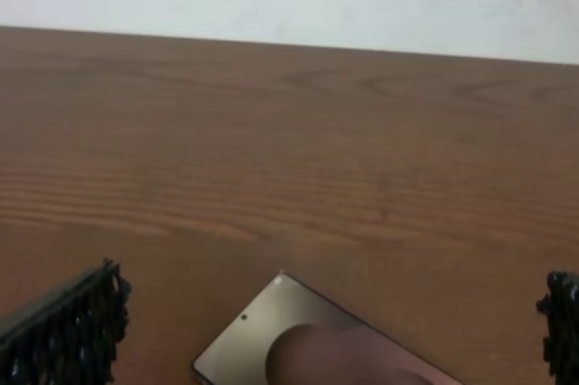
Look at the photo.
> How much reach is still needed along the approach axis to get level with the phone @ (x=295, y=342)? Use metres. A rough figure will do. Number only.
0.10
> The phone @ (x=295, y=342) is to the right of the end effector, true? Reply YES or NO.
NO.
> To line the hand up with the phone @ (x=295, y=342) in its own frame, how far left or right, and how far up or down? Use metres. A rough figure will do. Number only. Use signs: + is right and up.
[-0.03, -0.14]
